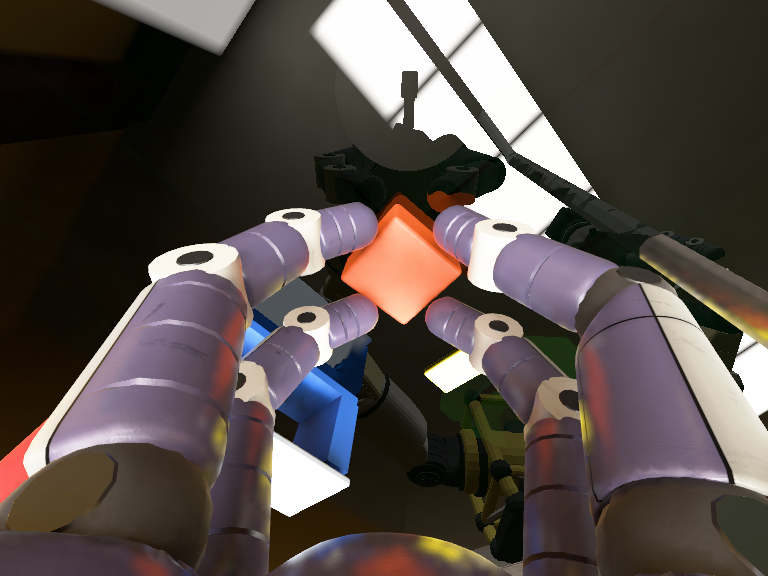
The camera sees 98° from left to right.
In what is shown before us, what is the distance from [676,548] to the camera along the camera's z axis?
45 mm

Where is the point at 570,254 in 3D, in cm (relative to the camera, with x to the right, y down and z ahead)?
(6.8, -1.2, 12.1)

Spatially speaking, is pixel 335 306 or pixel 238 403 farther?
pixel 335 306

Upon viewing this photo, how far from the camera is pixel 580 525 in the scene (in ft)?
0.318

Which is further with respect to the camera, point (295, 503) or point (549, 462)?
point (295, 503)

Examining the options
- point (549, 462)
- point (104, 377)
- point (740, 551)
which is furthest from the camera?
point (549, 462)

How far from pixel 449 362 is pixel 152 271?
0.219 meters

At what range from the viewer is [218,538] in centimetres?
9.3

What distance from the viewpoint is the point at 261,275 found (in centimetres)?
12.7

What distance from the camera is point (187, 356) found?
0.245ft

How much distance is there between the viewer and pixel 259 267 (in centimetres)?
12.6

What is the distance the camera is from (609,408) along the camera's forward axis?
69 millimetres

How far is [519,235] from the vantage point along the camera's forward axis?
0.138 m

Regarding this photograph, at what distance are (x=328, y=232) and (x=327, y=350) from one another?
7.0 cm

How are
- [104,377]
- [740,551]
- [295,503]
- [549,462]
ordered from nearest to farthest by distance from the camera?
[740,551]
[104,377]
[549,462]
[295,503]

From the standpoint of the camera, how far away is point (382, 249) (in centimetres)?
19.8

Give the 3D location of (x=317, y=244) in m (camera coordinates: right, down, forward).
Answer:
(-0.032, -0.021, 0.159)

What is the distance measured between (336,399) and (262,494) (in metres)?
0.182

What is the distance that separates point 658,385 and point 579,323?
4.9 cm

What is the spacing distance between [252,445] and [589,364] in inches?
4.46

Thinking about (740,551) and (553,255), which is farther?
(553,255)

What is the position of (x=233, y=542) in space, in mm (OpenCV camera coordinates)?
(-42, 72, 94)

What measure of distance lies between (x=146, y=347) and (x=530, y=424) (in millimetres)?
145
